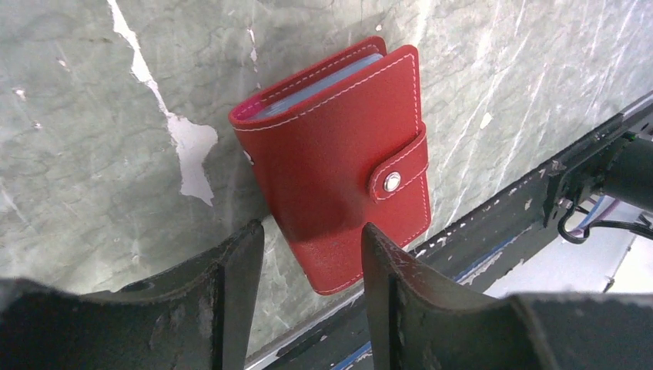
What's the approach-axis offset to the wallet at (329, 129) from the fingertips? 1.2 centimetres.
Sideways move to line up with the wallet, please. Right by 0.8 centimetres.
